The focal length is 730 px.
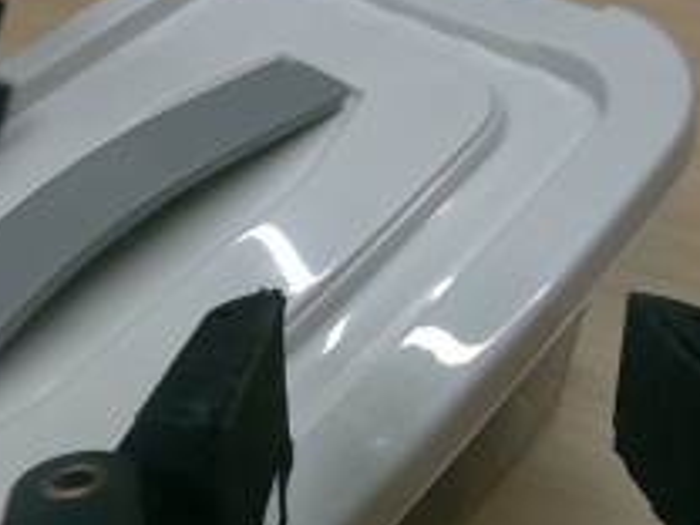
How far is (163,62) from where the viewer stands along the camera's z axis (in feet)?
0.698

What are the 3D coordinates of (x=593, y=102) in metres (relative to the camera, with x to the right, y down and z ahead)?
(0.057, -0.037, 0.169)

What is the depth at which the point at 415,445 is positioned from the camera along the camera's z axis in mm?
127

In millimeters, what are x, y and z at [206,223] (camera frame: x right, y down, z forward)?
(-33, -9, 171)

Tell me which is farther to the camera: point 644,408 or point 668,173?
point 668,173

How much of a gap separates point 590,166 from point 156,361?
0.320 feet

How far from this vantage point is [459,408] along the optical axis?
12.9 centimetres

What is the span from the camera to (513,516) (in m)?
0.238

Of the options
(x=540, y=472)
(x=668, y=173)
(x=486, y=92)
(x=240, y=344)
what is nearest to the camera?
(x=240, y=344)

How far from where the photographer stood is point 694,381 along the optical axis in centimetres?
7.7

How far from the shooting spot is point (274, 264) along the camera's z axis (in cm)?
15.8

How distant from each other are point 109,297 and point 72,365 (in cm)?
1.8

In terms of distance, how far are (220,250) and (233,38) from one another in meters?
0.077

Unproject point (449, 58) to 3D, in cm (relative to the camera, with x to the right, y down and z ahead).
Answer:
(2.5, -5.1, 18.7)

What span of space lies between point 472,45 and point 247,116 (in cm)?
6.0

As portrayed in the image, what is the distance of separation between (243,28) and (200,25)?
1.5 centimetres

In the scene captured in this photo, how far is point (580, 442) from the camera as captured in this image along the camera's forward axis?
24.9 centimetres

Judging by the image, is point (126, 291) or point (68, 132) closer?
point (126, 291)

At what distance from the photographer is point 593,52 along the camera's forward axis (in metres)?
0.172

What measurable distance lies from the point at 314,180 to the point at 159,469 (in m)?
0.110

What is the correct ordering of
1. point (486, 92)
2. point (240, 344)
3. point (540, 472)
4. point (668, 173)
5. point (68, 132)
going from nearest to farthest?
point (240, 344), point (668, 173), point (486, 92), point (68, 132), point (540, 472)

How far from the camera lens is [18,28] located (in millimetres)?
503
